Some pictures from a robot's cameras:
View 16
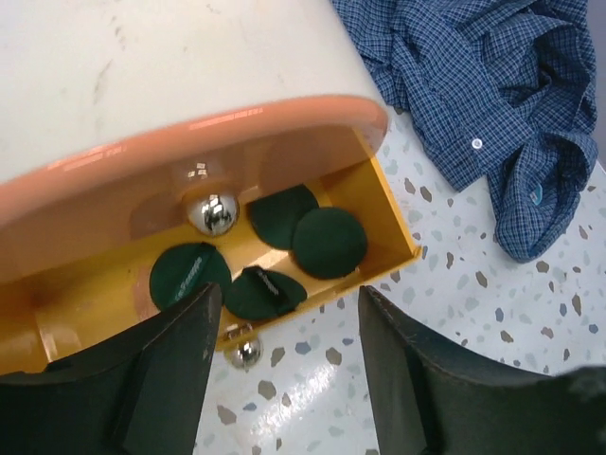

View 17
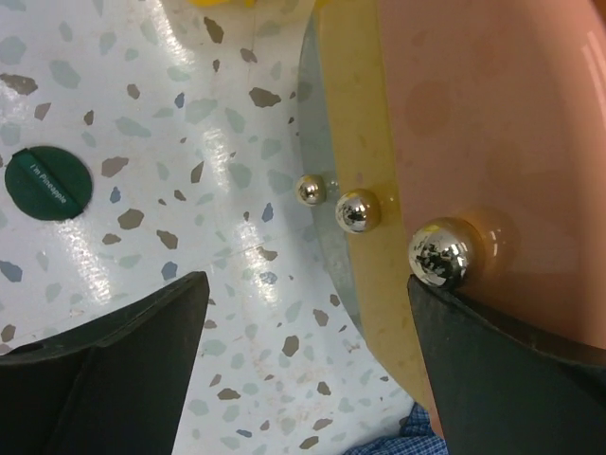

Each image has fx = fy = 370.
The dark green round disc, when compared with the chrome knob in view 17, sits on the left.
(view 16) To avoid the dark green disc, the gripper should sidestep right.
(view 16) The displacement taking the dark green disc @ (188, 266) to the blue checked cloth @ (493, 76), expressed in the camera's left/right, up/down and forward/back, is 29.6 cm to the right, 20.5 cm up and 19.4 cm forward.
